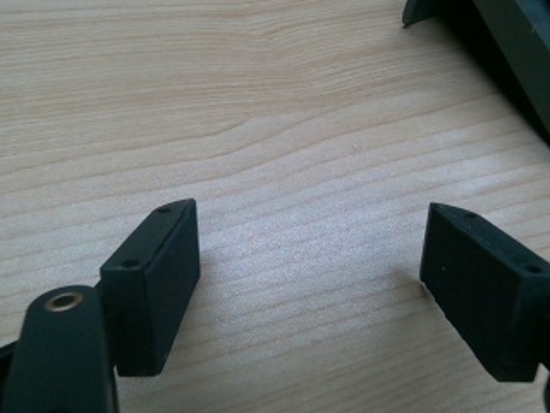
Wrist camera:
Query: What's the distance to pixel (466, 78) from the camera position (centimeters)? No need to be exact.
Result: about 15 cm
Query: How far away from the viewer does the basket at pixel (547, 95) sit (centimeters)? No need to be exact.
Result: about 13 cm
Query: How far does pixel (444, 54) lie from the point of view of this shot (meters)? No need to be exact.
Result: about 0.16 m
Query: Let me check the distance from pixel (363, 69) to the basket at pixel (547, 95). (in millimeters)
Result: about 66 mm
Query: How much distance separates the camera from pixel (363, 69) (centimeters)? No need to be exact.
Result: about 15 cm
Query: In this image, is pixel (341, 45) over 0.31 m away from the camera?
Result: no
